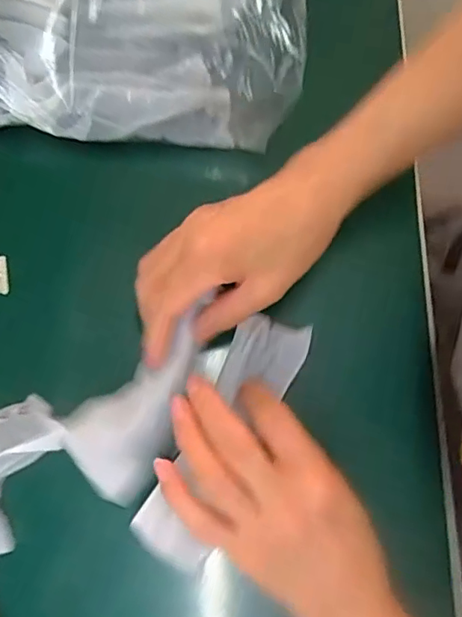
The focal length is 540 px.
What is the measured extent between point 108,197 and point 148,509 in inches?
13.98

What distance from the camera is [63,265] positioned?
0.59 meters

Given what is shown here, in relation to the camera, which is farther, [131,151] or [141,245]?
[141,245]

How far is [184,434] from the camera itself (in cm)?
29.1

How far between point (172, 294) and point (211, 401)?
2.42 inches

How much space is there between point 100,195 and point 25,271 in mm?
121

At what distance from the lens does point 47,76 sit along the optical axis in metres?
0.33

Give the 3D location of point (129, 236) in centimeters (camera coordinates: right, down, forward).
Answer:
(-11.3, -8.0, 59.1)

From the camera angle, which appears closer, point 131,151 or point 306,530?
point 306,530

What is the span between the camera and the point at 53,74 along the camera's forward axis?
1.075 ft

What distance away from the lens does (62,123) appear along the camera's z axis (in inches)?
13.68

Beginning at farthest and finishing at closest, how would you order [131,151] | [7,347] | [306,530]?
[7,347]
[131,151]
[306,530]

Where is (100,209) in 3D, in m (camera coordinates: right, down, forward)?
(-0.142, -0.108, 0.570)

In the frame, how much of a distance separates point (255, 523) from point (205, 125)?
253 millimetres

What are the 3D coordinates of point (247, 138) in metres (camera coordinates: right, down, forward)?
(0.011, -0.121, 0.382)

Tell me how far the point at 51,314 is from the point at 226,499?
1.274 ft

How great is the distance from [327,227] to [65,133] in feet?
0.62

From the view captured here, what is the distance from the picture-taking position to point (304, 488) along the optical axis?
11.42 inches

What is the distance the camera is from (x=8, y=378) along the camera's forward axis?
1.940 feet

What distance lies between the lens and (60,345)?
0.61m

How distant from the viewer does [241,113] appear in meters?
0.37

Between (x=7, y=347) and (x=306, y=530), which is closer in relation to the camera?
(x=306, y=530)

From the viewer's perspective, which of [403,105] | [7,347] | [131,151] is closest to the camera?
[403,105]
